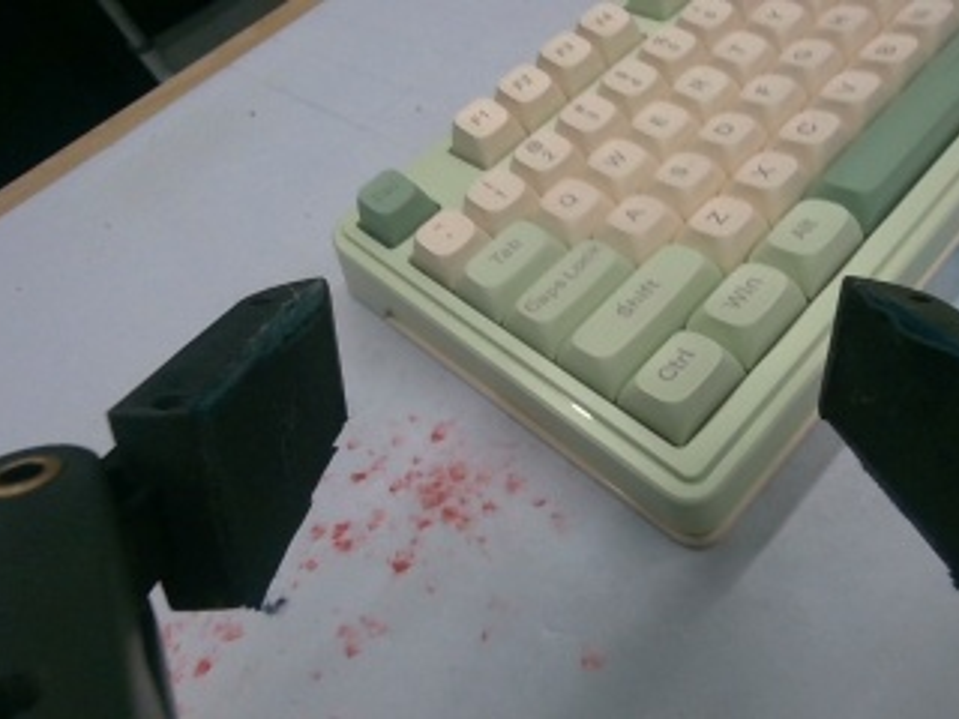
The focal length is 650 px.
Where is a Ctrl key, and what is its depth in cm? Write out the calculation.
Position in the image: (684, 381)
Opposite edges: (647, 424), (716, 345)
Span in the image = √((716 − 647)² + (424 − 345)²) = 105 px
True span ≈ 2.2 cm
Distance from the camera = focal length × true span / span in the image = 650 × 2.2 / 105 = 13.6 cm
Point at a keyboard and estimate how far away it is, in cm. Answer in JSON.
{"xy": [726, 154], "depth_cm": 17.1}
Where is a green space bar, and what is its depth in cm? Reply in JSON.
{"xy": [885, 160], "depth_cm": 15.6}
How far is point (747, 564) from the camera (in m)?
0.136
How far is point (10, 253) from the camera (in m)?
0.312
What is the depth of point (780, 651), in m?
0.125
